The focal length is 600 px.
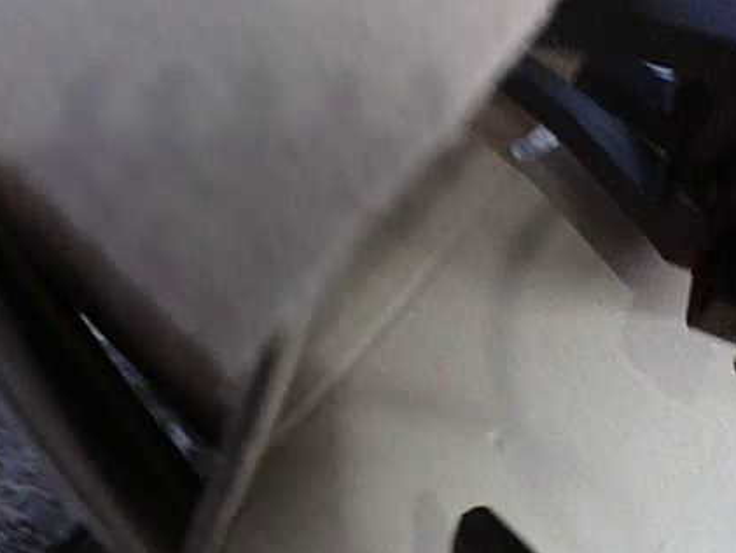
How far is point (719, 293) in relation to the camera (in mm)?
114

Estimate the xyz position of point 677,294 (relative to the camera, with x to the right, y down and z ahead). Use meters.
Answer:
(0.128, 0.010, 0.226)

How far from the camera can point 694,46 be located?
0.288 feet

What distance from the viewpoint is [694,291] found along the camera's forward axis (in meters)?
0.126

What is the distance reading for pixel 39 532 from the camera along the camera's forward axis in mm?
84

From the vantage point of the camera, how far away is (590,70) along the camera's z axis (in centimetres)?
13.8

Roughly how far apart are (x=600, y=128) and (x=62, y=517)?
6.62 inches

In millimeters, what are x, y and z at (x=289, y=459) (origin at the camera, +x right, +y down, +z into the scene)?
(-23, 57, 181)

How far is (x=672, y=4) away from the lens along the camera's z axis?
0.302ft

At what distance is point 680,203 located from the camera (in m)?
0.118

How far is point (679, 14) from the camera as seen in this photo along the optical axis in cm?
8.9

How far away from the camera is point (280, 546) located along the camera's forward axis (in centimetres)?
17.1

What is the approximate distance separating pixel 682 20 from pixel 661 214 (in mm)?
48

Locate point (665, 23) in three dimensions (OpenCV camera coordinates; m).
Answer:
(0.053, -0.042, 0.090)
